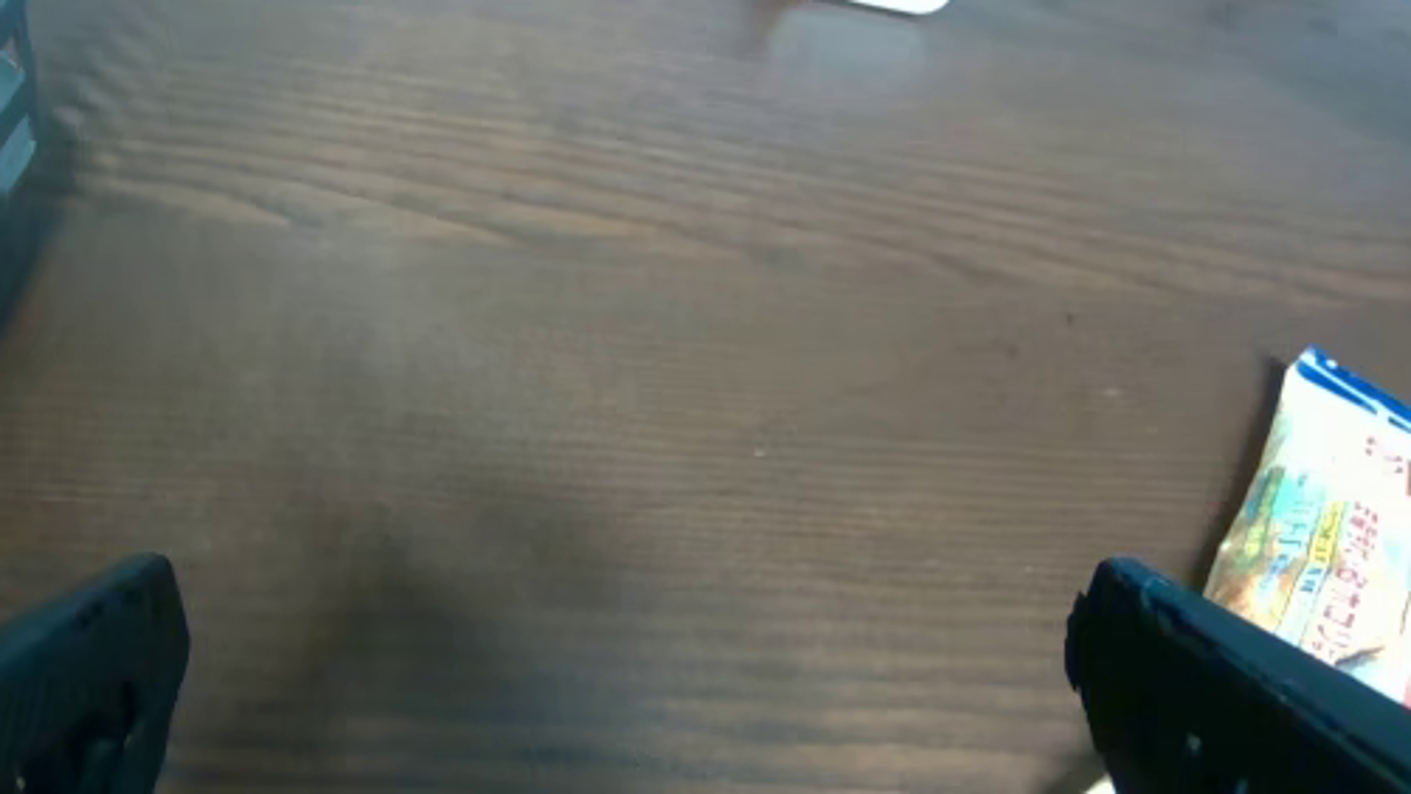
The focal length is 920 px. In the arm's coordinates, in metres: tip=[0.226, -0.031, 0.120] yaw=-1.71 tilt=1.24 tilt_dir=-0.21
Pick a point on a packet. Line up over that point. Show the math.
Packet: pixel (1364, 564)
Spot straight below the gripper: below the picture
Offset right in the picture ≈ 0.241 m
Offset up in the picture ≈ 0.085 m
Picture right, in the arm's axes = (cos(yaw), sin(yaw)) = (cos(-1.71), sin(-1.71)) = (-0.139, -0.990)
Picture up, in the arm's axes = (-sin(yaw), cos(yaw)) = (0.990, -0.139)
Move = offset right · picture right + offset up · picture up = 0.241 · (-0.139, -0.990) + 0.085 · (0.990, -0.139) = (0.051, -0.250) m
Goal = tip + move = (0.226, -0.031) + (0.051, -0.250) = (0.277, -0.281) m
Length of the move = √(0.051² + (-0.250)²) = 0.255 m
Lined up before the move (within 0.02 m)? 0.255 ≥ 0.02, so no
